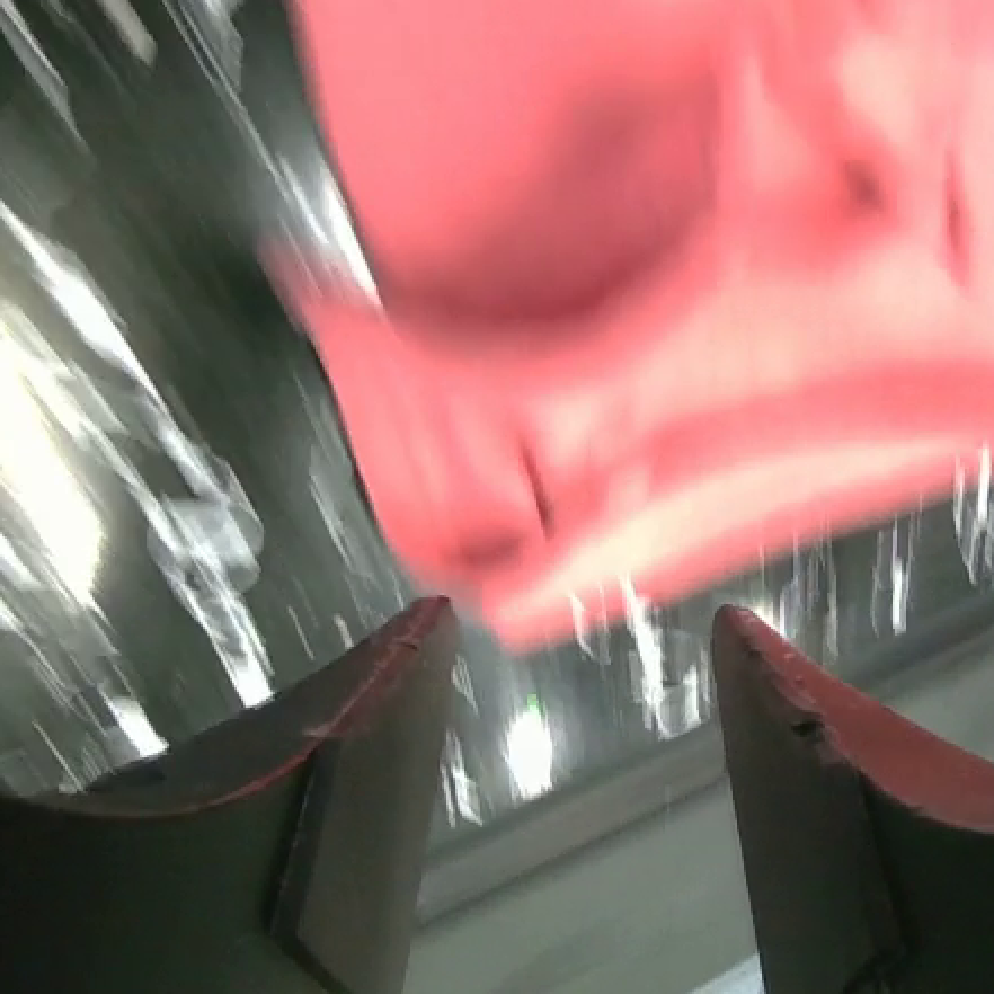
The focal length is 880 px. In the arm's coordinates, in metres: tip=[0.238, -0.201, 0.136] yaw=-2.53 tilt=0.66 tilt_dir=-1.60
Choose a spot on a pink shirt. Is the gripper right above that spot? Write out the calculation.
Pink shirt: at (749, 258)
Going straight down, the gripper lands at: (406, 440)
Gap right in the image ≈ 0.112 m
Gap up in the image ≈ 0.050 m
Image right, in the arm's axes = (cos(yaw), sin(yaw)) = (cos(-2.53), sin(-2.53)) = (-0.819, -0.574)
Image up, in the arm's axes = (-sin(yaw), cos(yaw)) = (0.574, -0.819)
Move = gap right * image right + gap up * image up = 0.112 * (-0.819, -0.574) + 0.050 * (0.574, -0.819) = (-0.063, -0.105) m
New position = tip + move = (0.238, -0.201) + (-0.063, -0.105) = (0.175, -0.306) m
Length of the move = sqrt((-0.063)^2 + (-0.105)^2) = 0.122 m
Lined up (within 0.02 m)? 0.122 >= 0.02, so no
